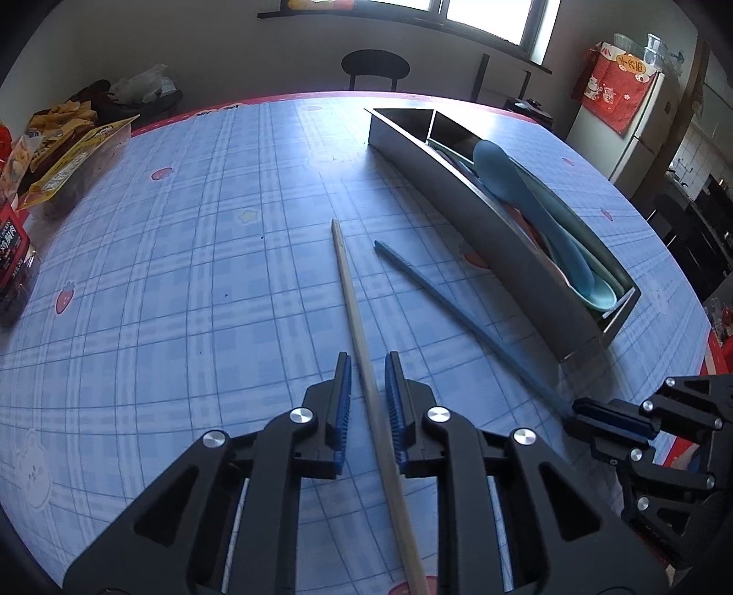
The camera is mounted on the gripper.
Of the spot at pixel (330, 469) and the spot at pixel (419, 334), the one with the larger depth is the spot at pixel (419, 334).
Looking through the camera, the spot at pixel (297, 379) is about 125 mm away.
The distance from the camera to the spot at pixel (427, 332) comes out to 147 mm.
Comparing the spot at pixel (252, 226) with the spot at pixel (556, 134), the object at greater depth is the spot at pixel (556, 134).
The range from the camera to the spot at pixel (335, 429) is 75 mm.
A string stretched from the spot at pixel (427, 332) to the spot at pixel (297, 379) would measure 71 mm.
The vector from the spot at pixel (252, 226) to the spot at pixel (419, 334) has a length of 130 mm.
